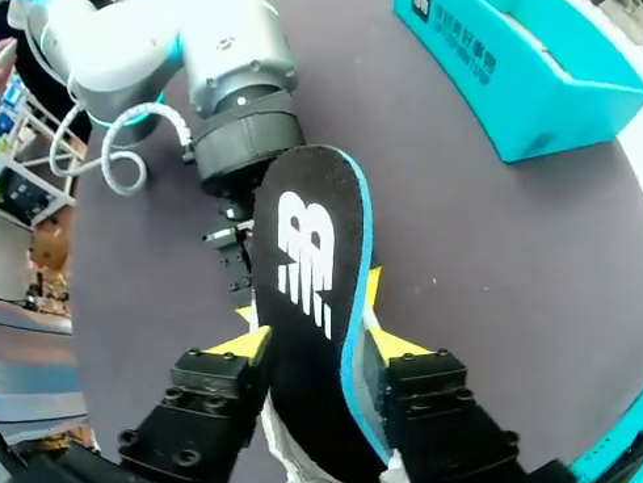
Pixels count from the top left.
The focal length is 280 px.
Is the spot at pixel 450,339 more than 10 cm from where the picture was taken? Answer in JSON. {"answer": true}
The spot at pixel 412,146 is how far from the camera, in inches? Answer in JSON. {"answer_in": 11.2}
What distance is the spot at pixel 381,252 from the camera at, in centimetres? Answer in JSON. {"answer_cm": 25.7}
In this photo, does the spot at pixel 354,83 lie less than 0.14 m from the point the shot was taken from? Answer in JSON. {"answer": false}
